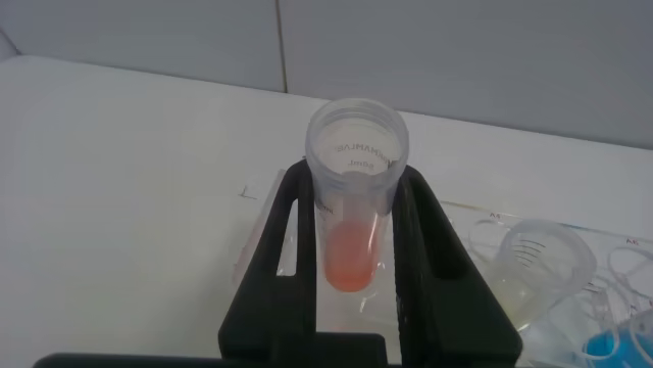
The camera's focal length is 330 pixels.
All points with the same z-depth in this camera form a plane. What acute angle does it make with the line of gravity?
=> 49 degrees
